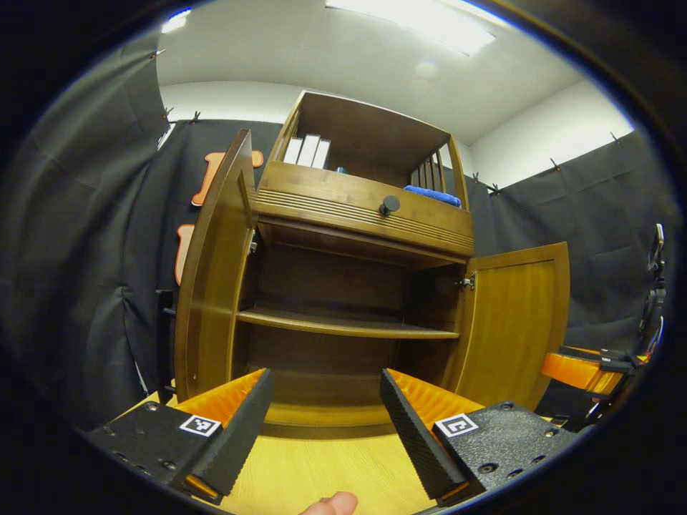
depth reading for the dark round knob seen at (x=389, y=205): 460 millimeters
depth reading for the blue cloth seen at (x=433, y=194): 569 millimeters
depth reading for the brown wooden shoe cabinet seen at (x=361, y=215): 476 millimeters
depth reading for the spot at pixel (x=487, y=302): 449 millimeters
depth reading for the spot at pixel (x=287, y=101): 1442 millimeters
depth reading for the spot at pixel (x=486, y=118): 1679 millimeters
